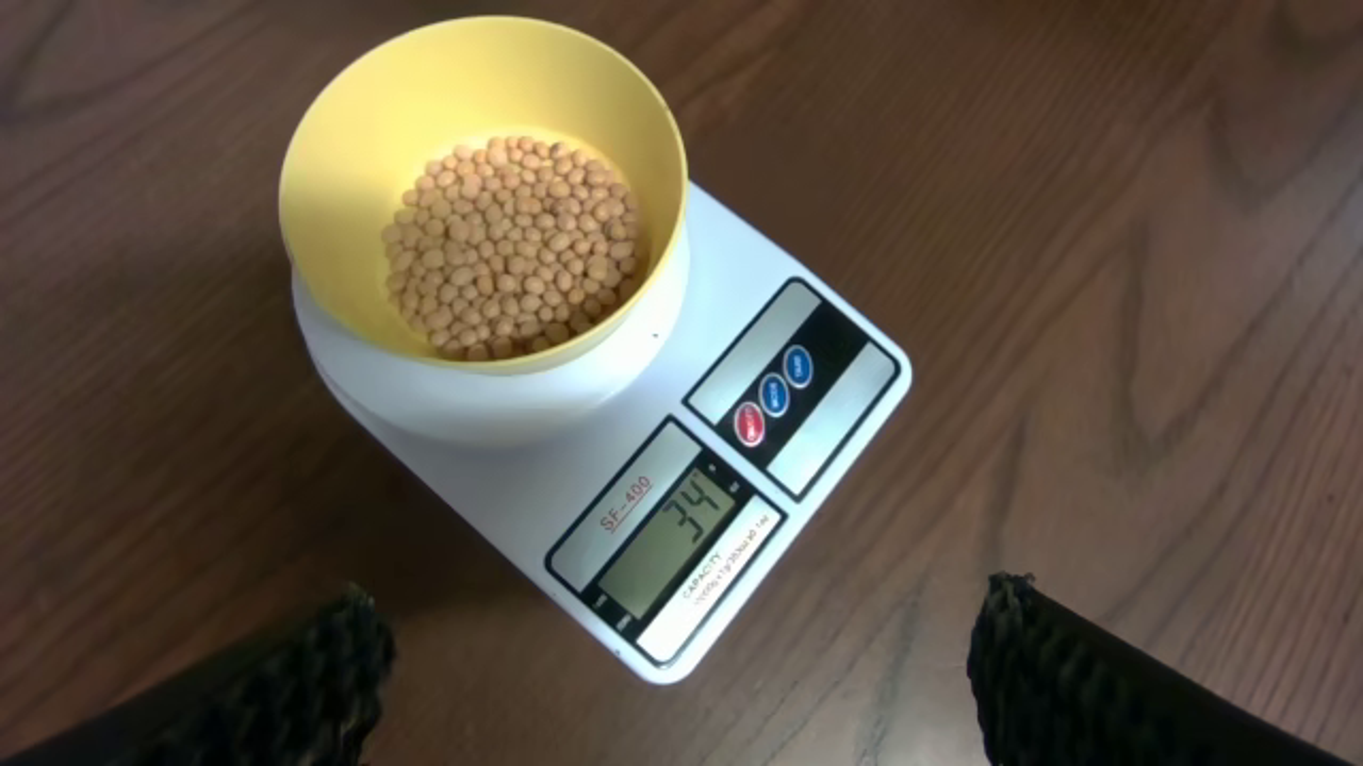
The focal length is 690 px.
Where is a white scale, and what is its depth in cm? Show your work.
Pixel: (646, 509)
Opposite edges: (460, 512), (727, 211)
Size in pixels = sqrt((727 - 460)**2 + (512 - 211)**2) = 402 px
True size ~ 15.0 cm
Distance = focal length * true size / size in pixels = 690 * 15.0 / 402 = 25.7 cm
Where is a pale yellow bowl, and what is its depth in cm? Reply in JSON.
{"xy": [480, 77], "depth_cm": 23.5}
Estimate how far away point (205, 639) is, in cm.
23.9
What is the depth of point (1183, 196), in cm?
31.2
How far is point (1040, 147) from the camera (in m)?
0.317
